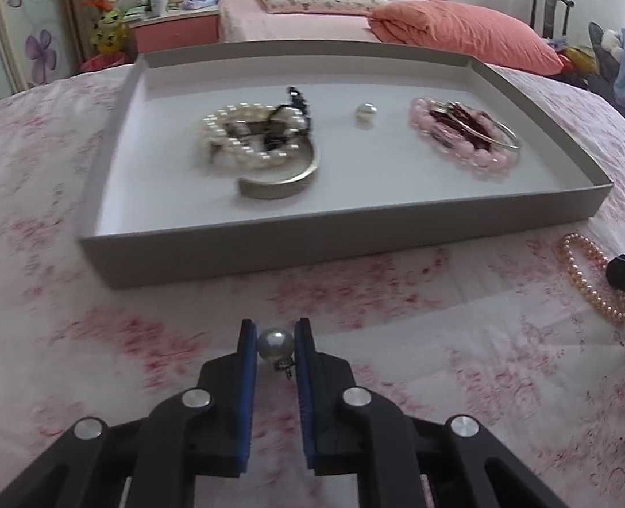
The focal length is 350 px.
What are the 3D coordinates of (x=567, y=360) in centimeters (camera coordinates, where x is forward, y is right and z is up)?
(13.9, 13.1, -5.4)

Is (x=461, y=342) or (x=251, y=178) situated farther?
(x=251, y=178)

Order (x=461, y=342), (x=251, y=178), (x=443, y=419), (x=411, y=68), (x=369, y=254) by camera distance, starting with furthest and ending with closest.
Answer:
(x=411, y=68) → (x=251, y=178) → (x=369, y=254) → (x=461, y=342) → (x=443, y=419)

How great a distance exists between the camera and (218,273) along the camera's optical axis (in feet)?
0.48

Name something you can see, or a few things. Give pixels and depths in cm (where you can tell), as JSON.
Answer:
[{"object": "loose pearl", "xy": [365, 111], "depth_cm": 24.1}, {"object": "pearl earring", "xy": [276, 345], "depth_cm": 11.8}, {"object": "pink bead bracelet", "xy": [467, 146]}, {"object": "shallow grey tray", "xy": [335, 238], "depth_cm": 14.5}, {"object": "silver cuff", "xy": [283, 183], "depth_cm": 17.8}, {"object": "peach pearl strand", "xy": [590, 281]}]

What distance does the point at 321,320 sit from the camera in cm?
14.4

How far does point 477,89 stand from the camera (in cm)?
30.6

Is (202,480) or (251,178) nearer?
(202,480)

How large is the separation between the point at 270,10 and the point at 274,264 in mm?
1698

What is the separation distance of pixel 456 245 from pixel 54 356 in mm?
200

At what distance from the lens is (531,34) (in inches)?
40.03

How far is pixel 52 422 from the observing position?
0.10m

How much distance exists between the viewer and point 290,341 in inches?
4.75

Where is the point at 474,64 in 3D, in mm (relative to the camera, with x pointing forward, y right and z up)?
(303, 176, 194)

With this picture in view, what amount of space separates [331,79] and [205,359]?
252 millimetres

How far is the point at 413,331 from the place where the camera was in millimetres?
144

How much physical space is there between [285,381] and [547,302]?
0.469ft

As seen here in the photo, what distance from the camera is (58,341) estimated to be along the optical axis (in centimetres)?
12.0
